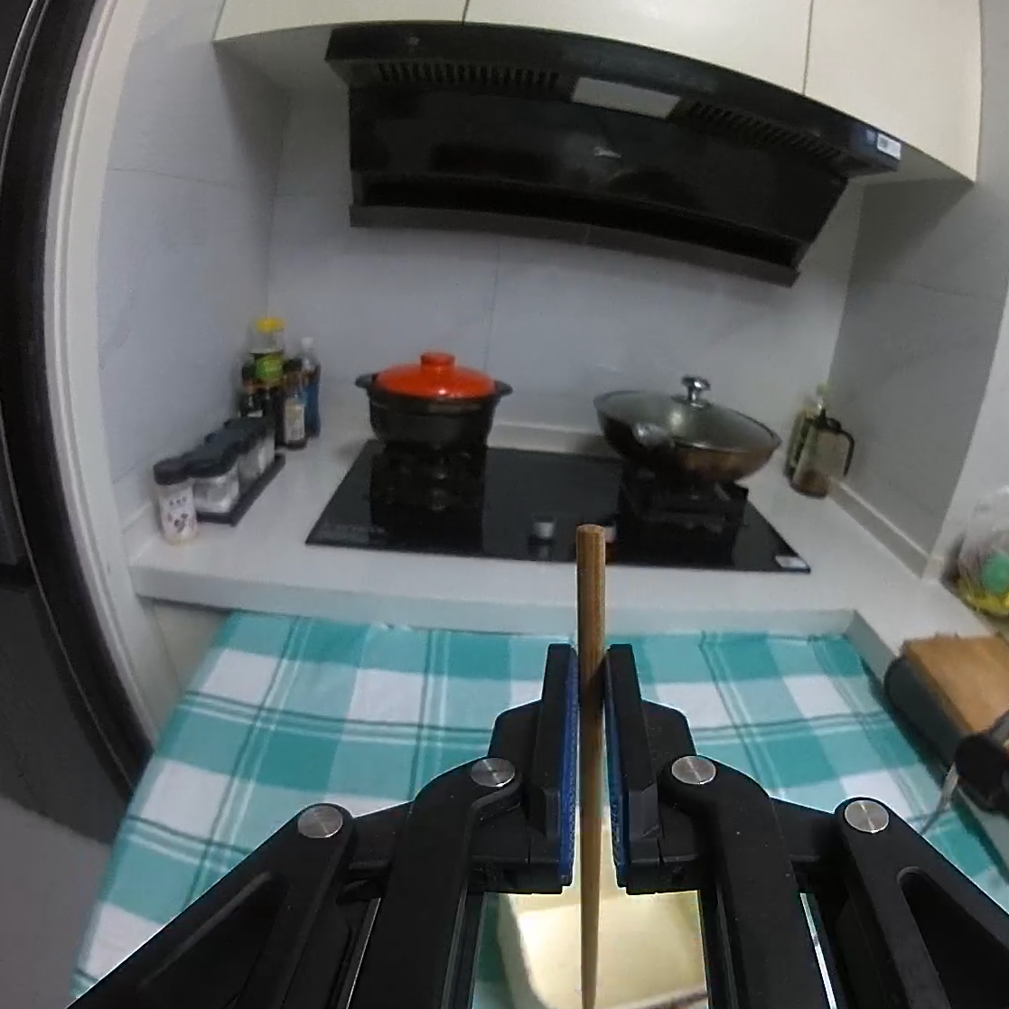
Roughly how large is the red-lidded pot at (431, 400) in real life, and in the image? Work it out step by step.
Actual span ≈ 19.4 cm
Edge pixels: (369, 400), (499, 400)
Span in the image = 499 - 369 = 130 px
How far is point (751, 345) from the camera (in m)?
1.118
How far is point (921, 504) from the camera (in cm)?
86.1
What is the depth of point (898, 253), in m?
0.896
